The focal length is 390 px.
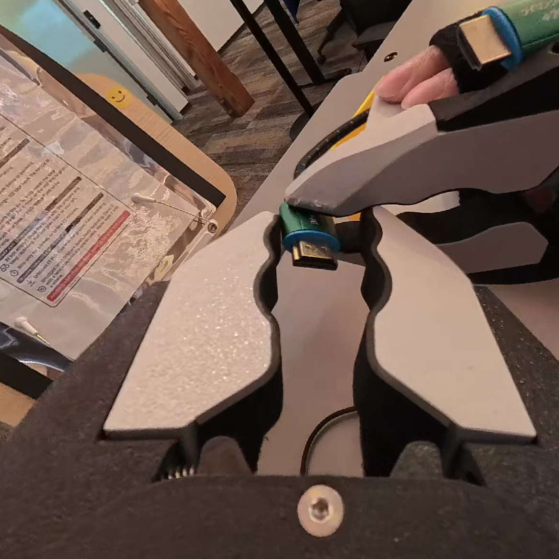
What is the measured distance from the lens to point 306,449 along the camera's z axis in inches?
15.45

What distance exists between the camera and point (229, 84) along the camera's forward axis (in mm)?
2991

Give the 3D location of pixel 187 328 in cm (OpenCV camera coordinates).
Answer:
(-1.8, 0.9, 8.5)

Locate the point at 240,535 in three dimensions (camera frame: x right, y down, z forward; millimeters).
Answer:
(-4, 31, 52)

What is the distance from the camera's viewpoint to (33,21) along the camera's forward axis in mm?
3671

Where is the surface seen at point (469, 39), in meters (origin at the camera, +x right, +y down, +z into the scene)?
(0.053, -0.067, 0.095)

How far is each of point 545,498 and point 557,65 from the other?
0.093 meters

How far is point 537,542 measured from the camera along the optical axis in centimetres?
4.7

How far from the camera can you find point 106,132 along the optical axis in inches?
17.41

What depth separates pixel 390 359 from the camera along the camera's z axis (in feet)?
0.244

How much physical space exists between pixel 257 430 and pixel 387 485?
0.102 feet

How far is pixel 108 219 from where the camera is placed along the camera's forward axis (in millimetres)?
445

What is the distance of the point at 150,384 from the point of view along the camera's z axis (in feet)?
0.246

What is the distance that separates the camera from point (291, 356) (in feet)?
1.566
